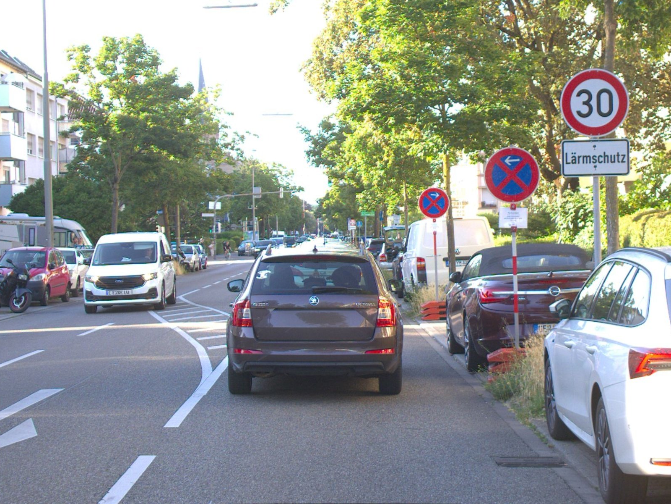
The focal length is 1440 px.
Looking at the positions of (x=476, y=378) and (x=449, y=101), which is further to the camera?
(x=449, y=101)

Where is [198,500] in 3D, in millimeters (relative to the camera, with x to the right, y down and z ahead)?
(-814, 1462, 8532)

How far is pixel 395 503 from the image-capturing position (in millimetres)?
8523

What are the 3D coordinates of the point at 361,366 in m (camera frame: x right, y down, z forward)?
(0.24, 1.04, 13.14)

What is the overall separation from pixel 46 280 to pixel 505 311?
2334 centimetres

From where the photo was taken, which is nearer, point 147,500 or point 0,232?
point 147,500

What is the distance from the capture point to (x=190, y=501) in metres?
8.51

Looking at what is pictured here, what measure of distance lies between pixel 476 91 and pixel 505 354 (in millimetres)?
13011

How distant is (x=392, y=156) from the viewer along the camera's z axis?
4693 cm

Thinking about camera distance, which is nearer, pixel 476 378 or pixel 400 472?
pixel 400 472

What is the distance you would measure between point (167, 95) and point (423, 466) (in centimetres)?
4505

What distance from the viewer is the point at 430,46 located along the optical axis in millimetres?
29086

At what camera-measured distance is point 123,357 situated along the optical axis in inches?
752

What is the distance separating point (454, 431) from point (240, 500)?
351 centimetres

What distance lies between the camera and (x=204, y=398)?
14.1 m

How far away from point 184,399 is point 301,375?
4.85 ft

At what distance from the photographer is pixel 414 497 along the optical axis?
8704mm

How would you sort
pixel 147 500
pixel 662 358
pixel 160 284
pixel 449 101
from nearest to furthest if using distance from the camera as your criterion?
pixel 662 358
pixel 147 500
pixel 449 101
pixel 160 284

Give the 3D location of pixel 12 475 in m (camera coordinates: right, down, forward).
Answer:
(-2.12, 1.45, 9.43)

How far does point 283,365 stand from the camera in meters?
13.1

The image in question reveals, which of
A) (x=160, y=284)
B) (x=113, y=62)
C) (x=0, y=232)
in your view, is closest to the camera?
(x=160, y=284)

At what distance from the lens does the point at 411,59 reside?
27959 mm

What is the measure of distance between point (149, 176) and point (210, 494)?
48768 mm
